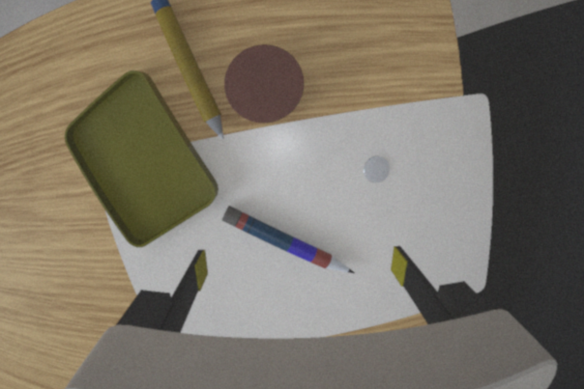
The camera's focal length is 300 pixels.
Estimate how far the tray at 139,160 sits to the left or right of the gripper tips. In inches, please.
Left 5.7 inches

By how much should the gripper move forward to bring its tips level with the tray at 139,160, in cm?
Approximately 10.9 centimetres

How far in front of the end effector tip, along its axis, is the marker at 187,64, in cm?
Approximately 9.7 centimetres

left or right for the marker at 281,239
Left

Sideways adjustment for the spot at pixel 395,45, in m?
Right 0.094 metres

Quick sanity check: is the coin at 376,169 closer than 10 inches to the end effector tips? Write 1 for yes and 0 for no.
1

